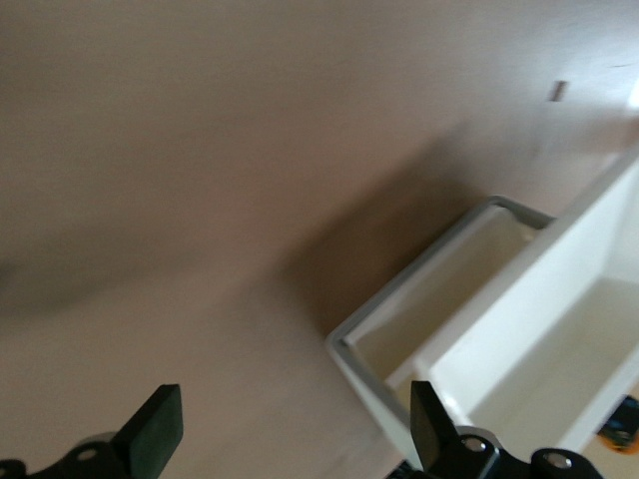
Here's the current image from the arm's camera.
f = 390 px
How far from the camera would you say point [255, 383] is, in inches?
~14.7 in
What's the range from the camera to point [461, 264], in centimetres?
~45.1 cm
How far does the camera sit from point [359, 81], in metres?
~0.283 m
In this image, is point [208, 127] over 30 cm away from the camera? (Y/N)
N
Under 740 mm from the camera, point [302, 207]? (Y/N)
Y
